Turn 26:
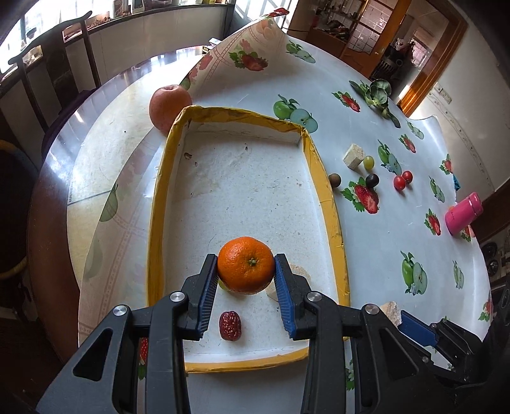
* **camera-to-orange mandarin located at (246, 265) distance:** 0.103 meters.
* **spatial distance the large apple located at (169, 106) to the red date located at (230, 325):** 0.272 meters.
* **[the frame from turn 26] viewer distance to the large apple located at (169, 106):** 0.229 meters.
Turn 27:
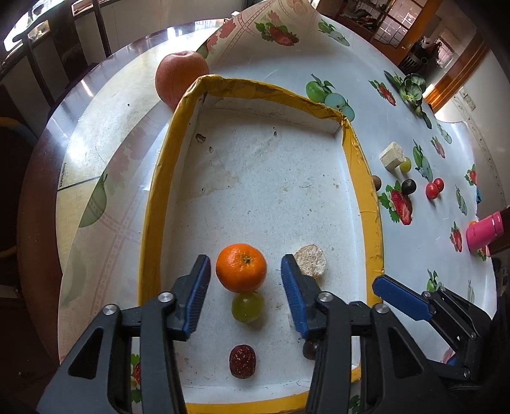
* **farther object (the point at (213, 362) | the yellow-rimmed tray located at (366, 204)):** The yellow-rimmed tray located at (366, 204).
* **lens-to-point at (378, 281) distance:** 0.118 meters.
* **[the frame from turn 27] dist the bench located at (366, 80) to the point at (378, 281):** 0.392 meters.
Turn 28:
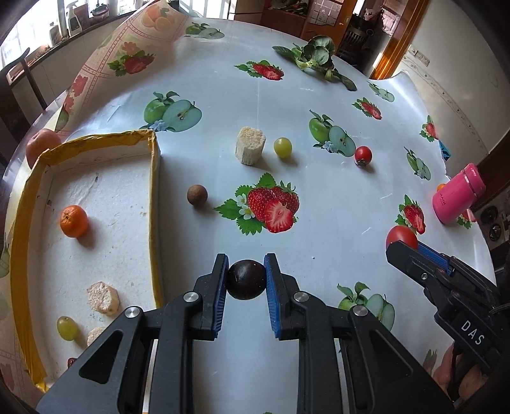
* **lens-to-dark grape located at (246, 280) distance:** 0.105 meters.
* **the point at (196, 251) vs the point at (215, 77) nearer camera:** The point at (196, 251).
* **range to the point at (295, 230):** 0.205 meters.
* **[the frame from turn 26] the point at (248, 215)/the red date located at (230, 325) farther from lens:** The point at (248, 215).
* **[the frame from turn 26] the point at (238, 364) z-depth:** 0.121 meters.
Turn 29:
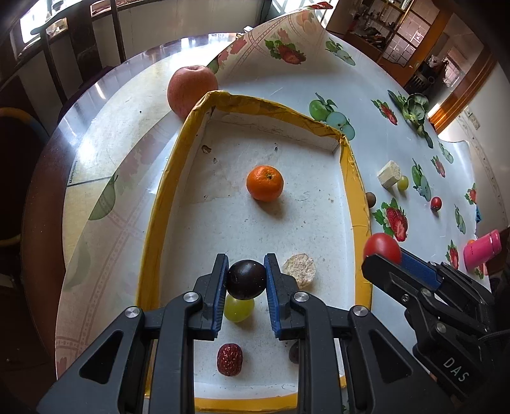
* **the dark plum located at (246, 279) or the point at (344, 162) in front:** The dark plum located at (246, 279).
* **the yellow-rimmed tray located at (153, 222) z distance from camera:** 0.122 meters.
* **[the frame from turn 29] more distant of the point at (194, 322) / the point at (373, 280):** The point at (373, 280).
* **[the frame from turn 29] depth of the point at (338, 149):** 0.235 meters.
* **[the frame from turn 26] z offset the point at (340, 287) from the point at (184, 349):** 0.036 meters.
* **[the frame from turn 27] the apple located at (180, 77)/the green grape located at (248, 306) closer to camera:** The green grape.
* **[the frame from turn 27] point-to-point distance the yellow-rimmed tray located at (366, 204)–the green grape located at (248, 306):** 0.149 meters.
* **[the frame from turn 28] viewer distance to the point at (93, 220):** 0.170 meters.
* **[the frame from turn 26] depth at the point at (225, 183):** 0.240 meters.
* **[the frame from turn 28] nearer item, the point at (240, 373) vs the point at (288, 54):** The point at (240, 373).
